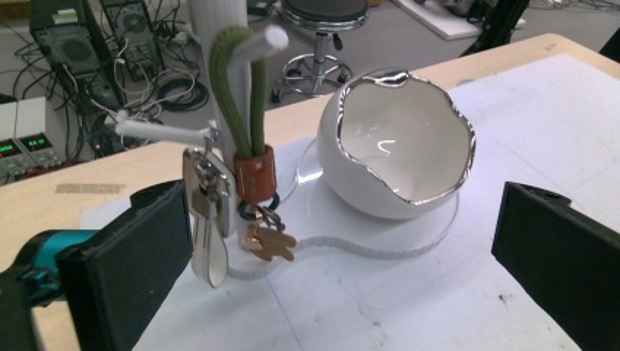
Q: Would you mind estimating how wide the white bowl near (397, 135) is? Report lengths in centimeters.
A: 12.8 cm
Q: What distance separates the white bowl near (397, 135) from the camera? Report lengths in centimeters.
A: 32.7 cm
